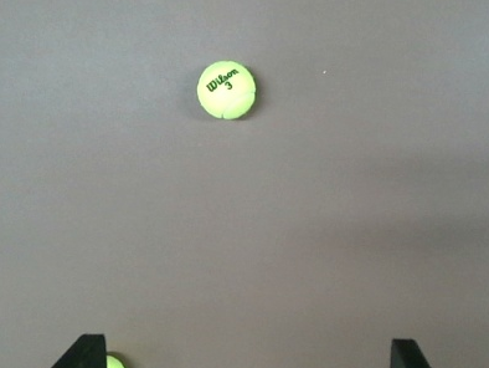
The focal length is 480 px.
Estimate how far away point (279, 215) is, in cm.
63.1
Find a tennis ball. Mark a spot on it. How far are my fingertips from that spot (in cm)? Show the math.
Where the fingertips would meet: pixel (249, 365), depth ≈ 16.4 cm
Tennis ball: pixel (227, 87), depth ≈ 54.7 cm
Forward = object depth − fingertip depth = 54.7 − 16.4 = 38.3 cm
Right of the fingertips ≈ -4.8 cm
Down from the fingertips ≈ -17.1 cm
Distance = √(forward² + right² + down²) = √(38.3² + (-4.8)² + (-17.1)²) = 42.2 cm
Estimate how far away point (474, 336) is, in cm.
65.5
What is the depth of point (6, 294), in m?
0.650
